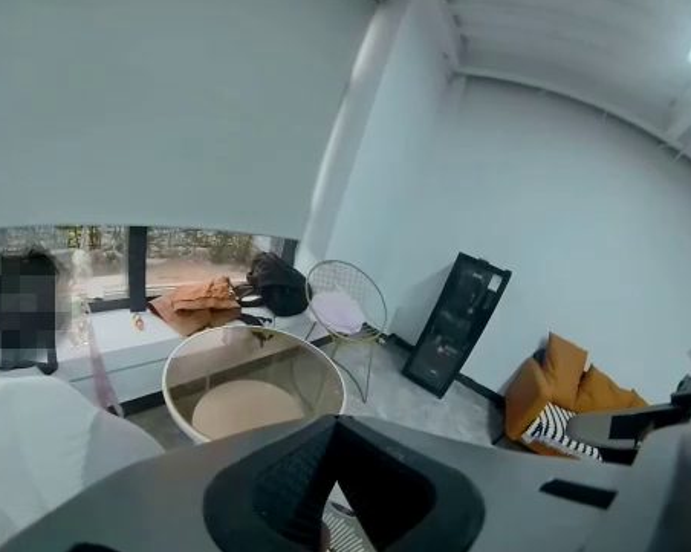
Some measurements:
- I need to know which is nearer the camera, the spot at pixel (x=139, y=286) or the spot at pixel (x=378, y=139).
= spot at pixel (x=139, y=286)
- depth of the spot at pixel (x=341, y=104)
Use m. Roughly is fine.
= 1.3
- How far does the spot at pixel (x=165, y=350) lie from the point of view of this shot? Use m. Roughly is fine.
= 0.7
